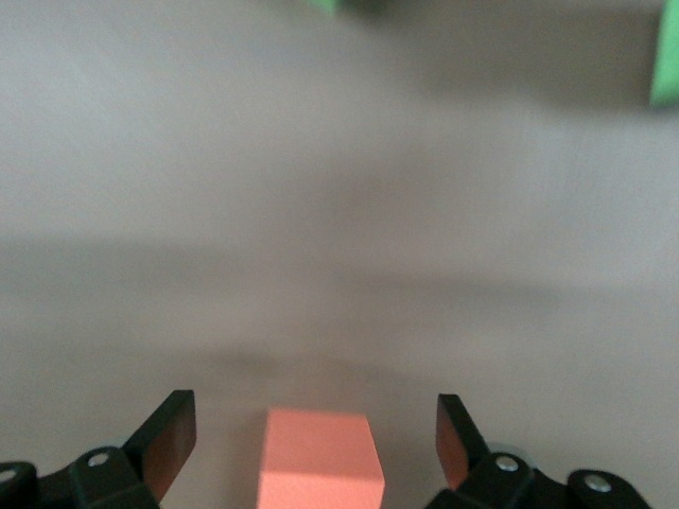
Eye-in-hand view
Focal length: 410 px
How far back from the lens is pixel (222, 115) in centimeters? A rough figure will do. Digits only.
22
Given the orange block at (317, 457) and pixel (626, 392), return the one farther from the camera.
pixel (626, 392)
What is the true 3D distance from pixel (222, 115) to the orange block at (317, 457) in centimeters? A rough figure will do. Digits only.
18
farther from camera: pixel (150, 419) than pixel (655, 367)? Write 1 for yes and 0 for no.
0
